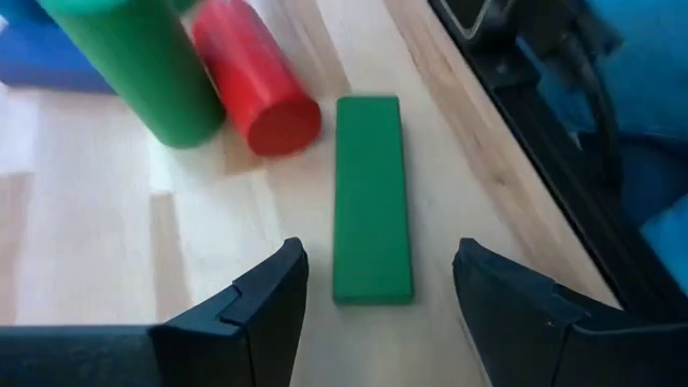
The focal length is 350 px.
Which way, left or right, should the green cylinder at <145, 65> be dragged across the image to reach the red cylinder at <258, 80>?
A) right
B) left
A) right
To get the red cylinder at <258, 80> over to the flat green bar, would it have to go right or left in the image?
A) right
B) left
A) right
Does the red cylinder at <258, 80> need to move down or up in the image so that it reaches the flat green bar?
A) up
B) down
B) down
